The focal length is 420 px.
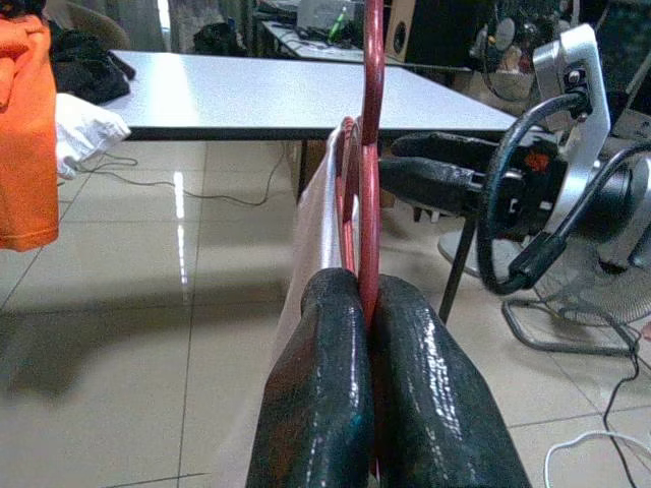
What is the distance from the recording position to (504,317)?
1.382 metres

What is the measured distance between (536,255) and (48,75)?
0.720 m

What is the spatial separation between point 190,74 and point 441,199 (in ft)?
2.934

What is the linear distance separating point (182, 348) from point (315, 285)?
1128 mm

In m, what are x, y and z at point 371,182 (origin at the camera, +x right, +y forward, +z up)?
(0.008, 0.080, 0.012)

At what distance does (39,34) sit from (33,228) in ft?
1.027

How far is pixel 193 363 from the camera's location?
42.10 inches

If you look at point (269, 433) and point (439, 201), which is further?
point (439, 201)

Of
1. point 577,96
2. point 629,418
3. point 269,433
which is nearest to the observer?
point 269,433

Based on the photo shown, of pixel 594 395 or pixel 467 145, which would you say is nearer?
pixel 467 145

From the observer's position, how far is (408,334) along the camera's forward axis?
0.221 feet

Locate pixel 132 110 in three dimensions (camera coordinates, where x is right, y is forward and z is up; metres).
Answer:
(-0.338, 0.706, 0.234)

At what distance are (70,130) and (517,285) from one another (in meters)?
0.656

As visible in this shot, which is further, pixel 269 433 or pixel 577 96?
pixel 577 96

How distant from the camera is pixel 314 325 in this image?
68mm

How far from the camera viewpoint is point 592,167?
0.644ft

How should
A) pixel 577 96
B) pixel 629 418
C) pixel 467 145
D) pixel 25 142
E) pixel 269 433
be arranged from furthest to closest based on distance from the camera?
1. pixel 629 418
2. pixel 25 142
3. pixel 467 145
4. pixel 577 96
5. pixel 269 433

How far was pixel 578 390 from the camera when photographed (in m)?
1.161

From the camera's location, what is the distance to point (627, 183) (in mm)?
206

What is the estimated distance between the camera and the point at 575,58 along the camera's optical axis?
18.0 cm

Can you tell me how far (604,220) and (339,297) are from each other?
203 millimetres

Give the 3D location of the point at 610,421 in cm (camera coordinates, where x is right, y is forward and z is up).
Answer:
(75.1, 108.8, -46.8)

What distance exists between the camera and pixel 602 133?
0.187m
